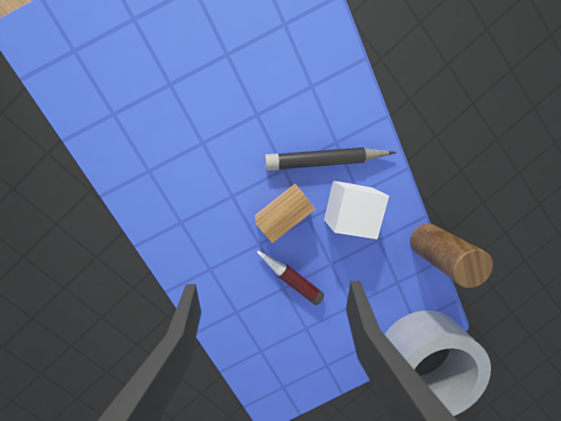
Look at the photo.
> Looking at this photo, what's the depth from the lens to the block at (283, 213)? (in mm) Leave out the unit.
293
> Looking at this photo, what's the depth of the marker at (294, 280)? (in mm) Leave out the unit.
329
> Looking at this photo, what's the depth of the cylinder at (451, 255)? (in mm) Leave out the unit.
281
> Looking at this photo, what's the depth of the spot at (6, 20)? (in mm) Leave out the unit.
263
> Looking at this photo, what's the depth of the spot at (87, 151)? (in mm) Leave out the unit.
294
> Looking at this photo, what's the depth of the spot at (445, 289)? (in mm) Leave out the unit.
369
